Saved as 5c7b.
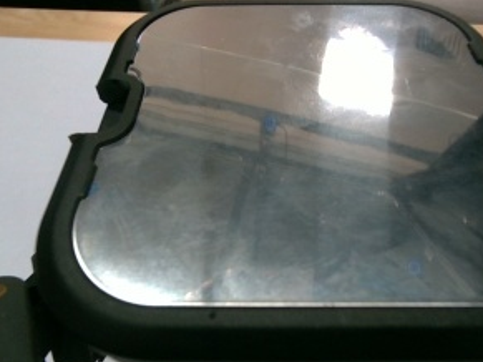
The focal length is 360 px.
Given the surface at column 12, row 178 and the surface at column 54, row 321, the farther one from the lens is the surface at column 12, row 178.
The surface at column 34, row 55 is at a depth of 0.339 metres.
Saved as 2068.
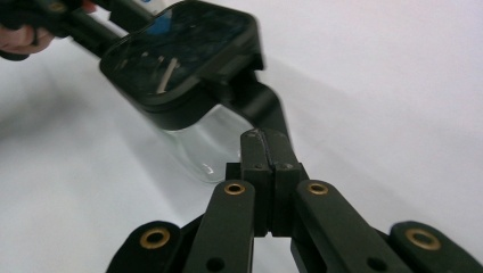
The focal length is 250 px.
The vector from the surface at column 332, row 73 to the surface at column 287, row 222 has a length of 0.168 metres.
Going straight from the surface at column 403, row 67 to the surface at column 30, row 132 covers 0.363 metres.
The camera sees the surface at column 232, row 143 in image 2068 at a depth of 0.192 metres.
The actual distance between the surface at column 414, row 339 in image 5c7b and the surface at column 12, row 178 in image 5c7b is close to 0.250 metres.
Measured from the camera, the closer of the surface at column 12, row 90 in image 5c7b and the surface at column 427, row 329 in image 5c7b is the surface at column 427, row 329 in image 5c7b.
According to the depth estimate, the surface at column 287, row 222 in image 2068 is 0.079 metres from the camera.
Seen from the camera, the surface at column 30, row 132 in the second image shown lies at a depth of 0.260 metres.
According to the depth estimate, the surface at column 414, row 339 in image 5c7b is 0.062 metres from the camera.
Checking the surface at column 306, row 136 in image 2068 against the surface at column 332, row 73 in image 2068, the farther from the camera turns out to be the surface at column 332, row 73 in image 2068.
